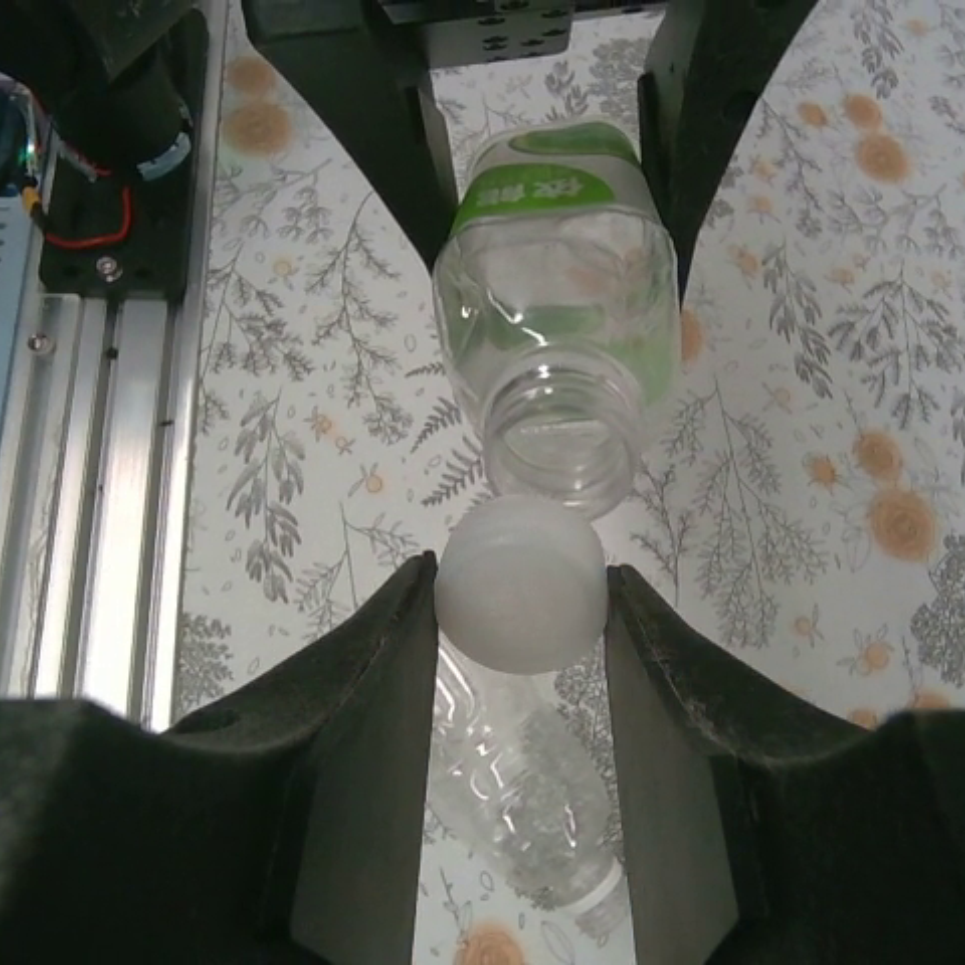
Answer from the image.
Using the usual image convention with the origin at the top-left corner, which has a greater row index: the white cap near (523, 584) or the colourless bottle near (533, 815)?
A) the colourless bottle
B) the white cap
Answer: A
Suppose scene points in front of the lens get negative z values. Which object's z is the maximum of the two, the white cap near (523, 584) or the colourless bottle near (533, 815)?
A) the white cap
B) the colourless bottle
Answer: A
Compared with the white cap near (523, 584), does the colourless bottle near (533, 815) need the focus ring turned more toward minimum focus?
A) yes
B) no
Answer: B
